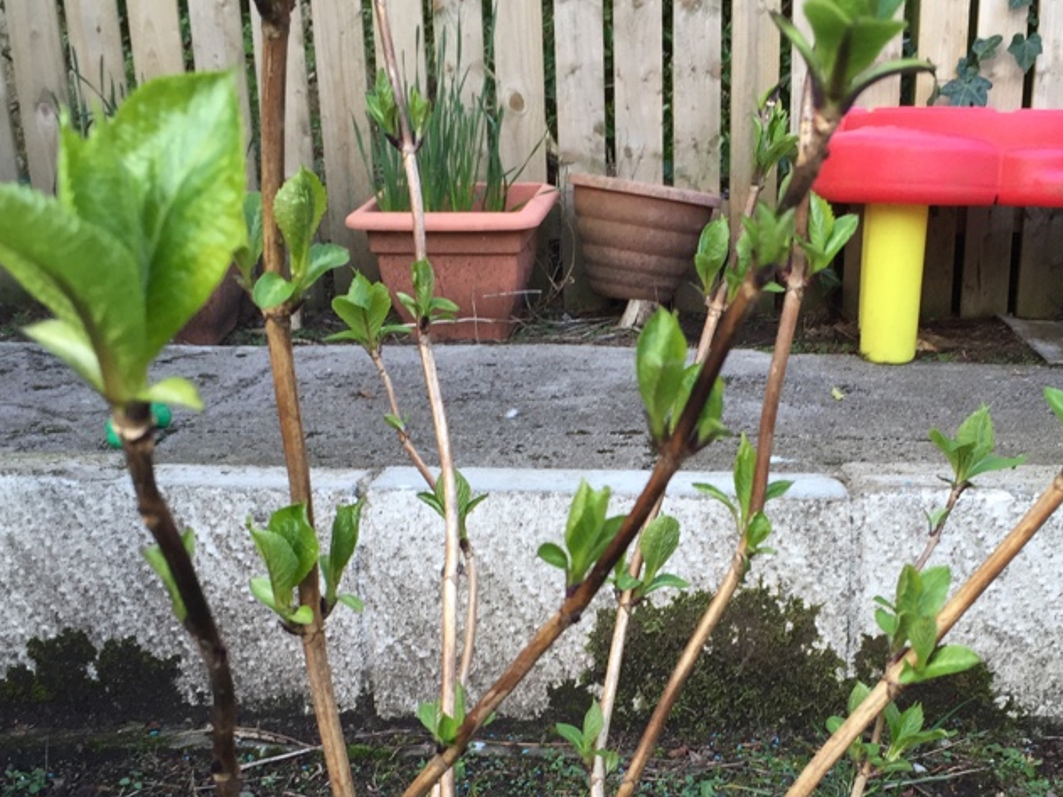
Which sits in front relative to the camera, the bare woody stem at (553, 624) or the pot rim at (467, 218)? The bare woody stem.
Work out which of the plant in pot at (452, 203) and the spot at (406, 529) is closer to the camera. The spot at (406, 529).
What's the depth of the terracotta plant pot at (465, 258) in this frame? 2.56 m.
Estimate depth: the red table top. 2.35 m.
